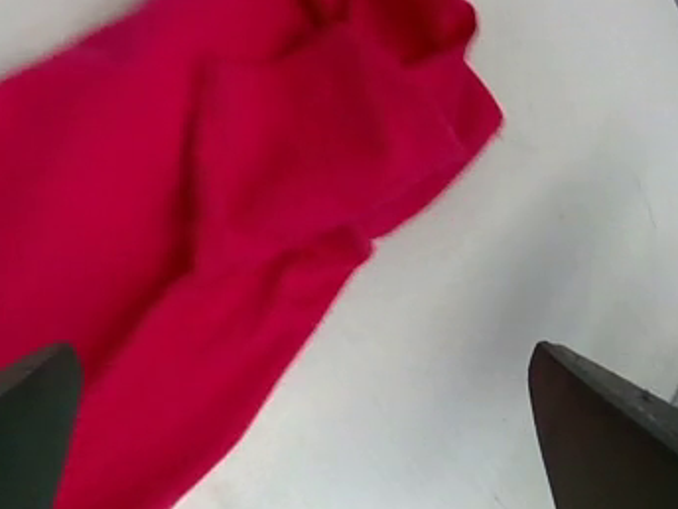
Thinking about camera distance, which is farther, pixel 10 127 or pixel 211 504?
pixel 211 504

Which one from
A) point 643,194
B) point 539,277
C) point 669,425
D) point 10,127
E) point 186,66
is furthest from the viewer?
point 643,194

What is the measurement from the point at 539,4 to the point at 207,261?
0.982 feet

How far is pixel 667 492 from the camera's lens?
0.308 ft

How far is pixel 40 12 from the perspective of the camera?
12.75 inches

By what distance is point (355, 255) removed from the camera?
407 mm

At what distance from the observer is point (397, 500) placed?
42.5 cm

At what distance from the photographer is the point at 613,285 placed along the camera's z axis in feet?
1.798

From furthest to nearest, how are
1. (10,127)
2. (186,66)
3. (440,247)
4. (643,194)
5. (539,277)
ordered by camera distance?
(643,194), (539,277), (440,247), (186,66), (10,127)

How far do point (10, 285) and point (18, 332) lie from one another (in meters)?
0.020

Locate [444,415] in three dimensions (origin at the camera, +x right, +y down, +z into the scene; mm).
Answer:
(60, 93, 447)

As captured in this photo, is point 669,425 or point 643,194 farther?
point 643,194

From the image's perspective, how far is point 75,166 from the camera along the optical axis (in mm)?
327

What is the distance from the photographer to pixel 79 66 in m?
0.329

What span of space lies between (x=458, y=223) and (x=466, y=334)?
6.5 cm

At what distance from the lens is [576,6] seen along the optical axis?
54.1 centimetres

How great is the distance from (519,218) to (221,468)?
246mm

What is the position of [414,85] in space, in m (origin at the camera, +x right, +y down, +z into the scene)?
(0.035, -0.078, 0.364)

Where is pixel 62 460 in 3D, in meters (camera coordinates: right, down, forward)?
(-0.051, 0.038, 0.138)

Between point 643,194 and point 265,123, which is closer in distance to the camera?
point 265,123

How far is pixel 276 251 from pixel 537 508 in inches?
9.92

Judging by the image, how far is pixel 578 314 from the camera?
0.523 metres

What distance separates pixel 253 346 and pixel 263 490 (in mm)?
71
